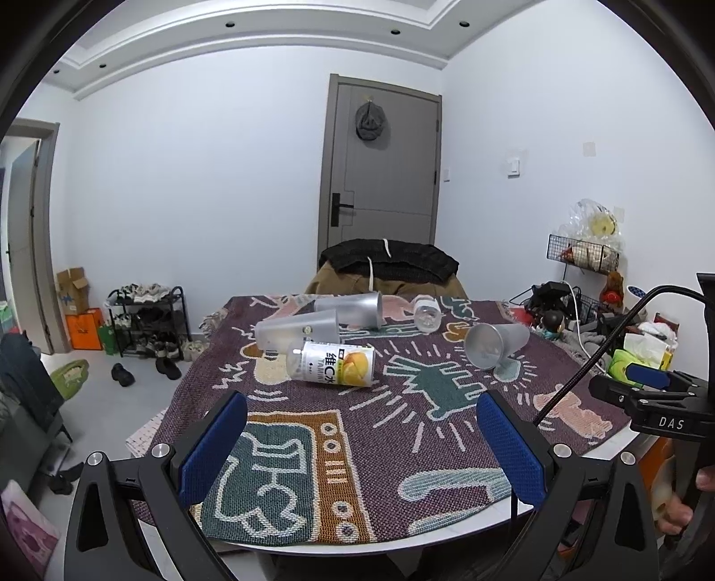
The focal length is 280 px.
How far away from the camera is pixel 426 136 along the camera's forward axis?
1740mm

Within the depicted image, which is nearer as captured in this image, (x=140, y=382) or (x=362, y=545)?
(x=362, y=545)

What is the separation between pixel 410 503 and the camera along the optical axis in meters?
0.22

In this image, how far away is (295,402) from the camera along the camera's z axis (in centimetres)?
36.7

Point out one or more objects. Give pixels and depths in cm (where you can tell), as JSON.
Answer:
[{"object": "patterned cloth", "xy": [389, 429], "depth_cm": 32.6}, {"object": "shoe rack", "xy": [150, 320], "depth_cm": 154.6}, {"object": "small clear cup", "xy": [427, 313]}]

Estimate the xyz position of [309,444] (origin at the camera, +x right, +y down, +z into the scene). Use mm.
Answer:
(-60, 158, 294)

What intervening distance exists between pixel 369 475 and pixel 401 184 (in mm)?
1949

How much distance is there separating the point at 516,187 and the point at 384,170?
0.97m

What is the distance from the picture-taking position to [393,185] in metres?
1.83

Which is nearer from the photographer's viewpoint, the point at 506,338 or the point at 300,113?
the point at 506,338

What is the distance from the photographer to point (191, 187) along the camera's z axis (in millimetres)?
1516

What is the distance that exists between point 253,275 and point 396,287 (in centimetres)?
125.1

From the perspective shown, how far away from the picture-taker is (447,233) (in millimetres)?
1857

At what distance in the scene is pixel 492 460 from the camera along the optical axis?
0.886ft

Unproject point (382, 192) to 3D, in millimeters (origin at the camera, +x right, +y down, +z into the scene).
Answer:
(158, -839, 1838)

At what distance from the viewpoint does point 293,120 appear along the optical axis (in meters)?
1.52

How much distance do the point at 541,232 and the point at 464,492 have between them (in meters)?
1.19

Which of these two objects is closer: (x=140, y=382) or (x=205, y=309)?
(x=140, y=382)
